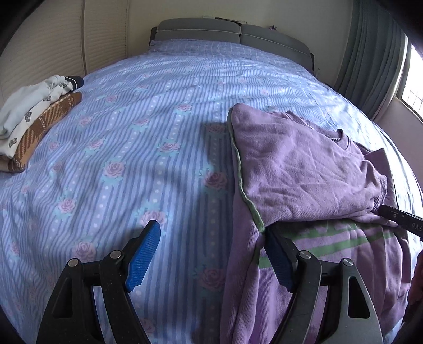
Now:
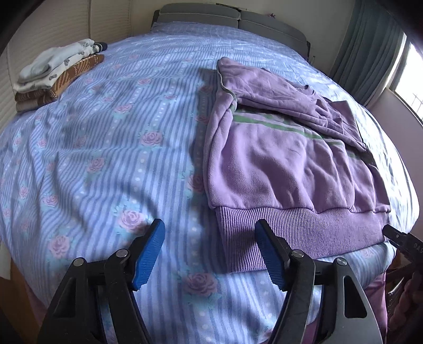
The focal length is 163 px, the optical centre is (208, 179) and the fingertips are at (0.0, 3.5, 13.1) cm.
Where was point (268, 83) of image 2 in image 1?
[310, 156]
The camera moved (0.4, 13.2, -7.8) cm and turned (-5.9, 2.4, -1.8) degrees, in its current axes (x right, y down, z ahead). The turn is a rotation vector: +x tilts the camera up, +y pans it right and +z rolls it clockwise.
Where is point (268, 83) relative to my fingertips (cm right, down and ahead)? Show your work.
Match in image 1: (310, 156)
Lens distortion: too large to triangulate
Depth ≈ 23.6 cm
Right of the camera ≈ 10.5 cm
Down from the camera ≈ -16.9 cm
From the fingertips = (right, down, depth) − fingertips = (10.5, -16.9, 23.6) − (0.0, 3.5, 13.1) = (10.5, -20.4, 10.5) cm
Is that point where the fingertips would close? no
